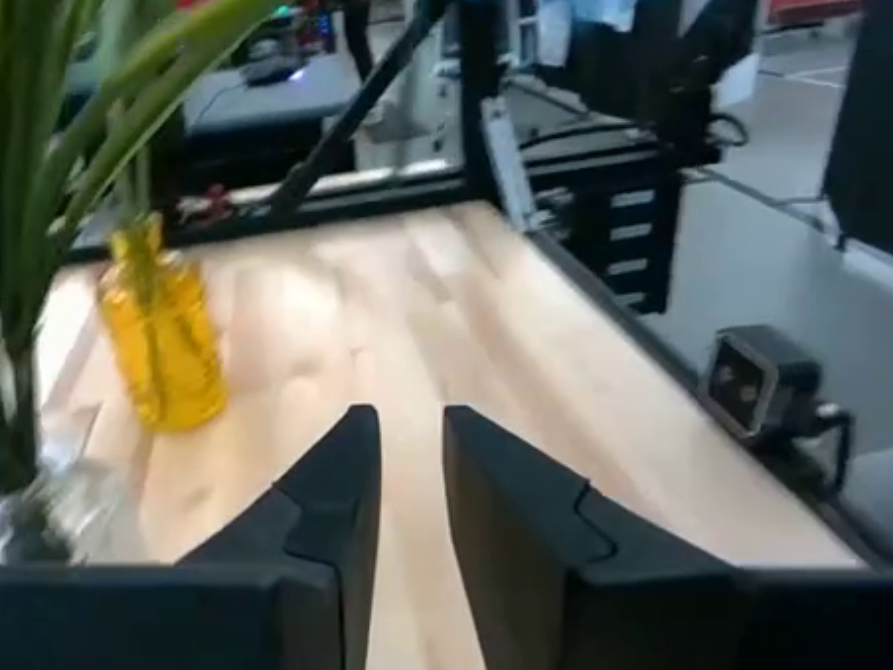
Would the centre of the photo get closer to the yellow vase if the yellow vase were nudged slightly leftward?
no
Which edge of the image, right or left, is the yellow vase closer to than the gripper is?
left
